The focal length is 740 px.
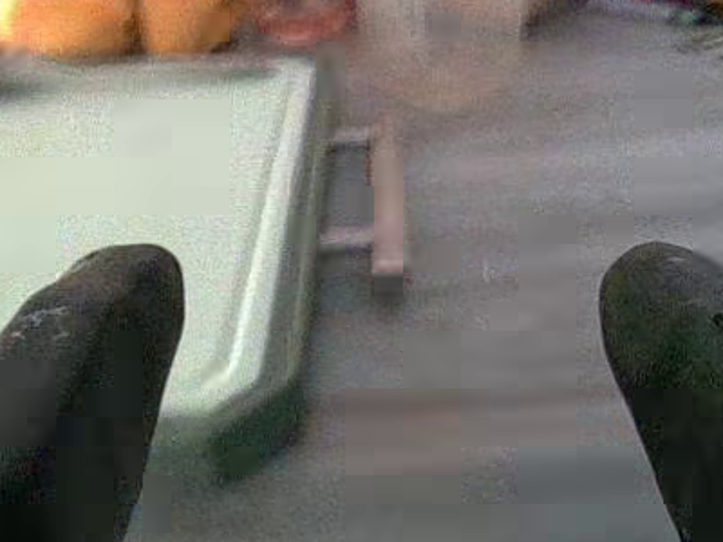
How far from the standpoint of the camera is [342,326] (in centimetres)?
24.1

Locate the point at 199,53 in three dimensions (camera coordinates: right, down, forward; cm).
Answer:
(-9.6, -12.9, 42.8)

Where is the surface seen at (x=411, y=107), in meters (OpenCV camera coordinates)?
(0.026, -0.085, 0.379)

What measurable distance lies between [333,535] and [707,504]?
0.12 m

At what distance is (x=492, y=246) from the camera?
27.6 cm

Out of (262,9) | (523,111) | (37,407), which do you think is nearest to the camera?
(37,407)

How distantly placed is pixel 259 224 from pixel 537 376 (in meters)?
0.11

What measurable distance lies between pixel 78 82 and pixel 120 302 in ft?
1.10

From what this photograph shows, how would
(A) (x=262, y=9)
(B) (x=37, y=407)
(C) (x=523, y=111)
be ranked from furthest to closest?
(A) (x=262, y=9) → (C) (x=523, y=111) → (B) (x=37, y=407)

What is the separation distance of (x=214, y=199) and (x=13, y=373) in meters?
0.21

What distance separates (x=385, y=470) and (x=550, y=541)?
0.04 m

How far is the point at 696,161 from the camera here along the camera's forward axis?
0.33m

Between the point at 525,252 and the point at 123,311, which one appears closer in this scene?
the point at 123,311

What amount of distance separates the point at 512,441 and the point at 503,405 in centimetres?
1.3

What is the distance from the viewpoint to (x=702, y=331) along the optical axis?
7.7 cm

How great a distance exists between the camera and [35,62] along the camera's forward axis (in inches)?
15.50

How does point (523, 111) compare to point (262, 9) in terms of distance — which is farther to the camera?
point (262, 9)

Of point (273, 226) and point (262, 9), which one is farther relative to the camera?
point (262, 9)

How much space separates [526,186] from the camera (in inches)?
12.29

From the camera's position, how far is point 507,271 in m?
0.26

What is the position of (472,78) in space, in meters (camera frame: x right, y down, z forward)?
(0.057, -0.100, 0.378)

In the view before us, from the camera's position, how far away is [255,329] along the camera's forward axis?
0.695 feet

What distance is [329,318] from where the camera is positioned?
9.62 inches
